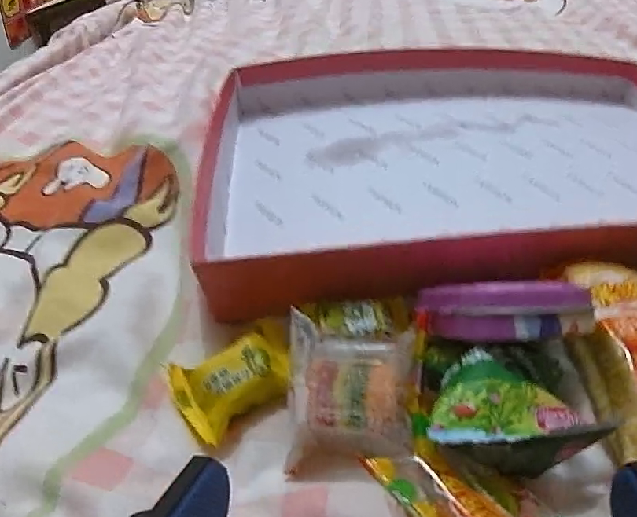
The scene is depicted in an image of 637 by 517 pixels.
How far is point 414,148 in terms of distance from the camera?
0.25 metres

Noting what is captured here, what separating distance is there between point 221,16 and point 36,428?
0.55 meters

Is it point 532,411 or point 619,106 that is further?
point 619,106

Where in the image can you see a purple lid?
(502, 309)

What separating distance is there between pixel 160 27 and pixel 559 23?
0.49m

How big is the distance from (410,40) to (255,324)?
34.8cm

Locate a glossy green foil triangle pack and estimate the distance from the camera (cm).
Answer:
(502, 412), 11.2 cm

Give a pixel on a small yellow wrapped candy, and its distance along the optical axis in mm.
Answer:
(226, 375), 154 mm

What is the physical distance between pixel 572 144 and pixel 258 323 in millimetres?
204

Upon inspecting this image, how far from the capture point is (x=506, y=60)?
28.5 cm

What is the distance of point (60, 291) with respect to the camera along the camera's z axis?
19.6 centimetres

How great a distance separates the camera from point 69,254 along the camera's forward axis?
211mm

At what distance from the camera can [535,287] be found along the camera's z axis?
0.417 ft

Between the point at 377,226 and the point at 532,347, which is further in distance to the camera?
the point at 377,226

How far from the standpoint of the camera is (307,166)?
9.75 inches

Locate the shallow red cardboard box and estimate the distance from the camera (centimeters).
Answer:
(474, 254), 16.4 centimeters

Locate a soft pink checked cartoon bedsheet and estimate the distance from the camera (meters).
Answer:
[4,293], 0.200 meters

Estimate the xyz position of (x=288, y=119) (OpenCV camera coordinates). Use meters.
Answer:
(-0.021, -0.085, 0.287)

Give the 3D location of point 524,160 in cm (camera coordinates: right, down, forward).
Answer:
(10.8, -5.5, 23.8)

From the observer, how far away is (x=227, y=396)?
0.495 feet

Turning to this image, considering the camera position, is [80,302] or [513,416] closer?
[513,416]

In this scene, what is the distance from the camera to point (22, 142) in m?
0.31
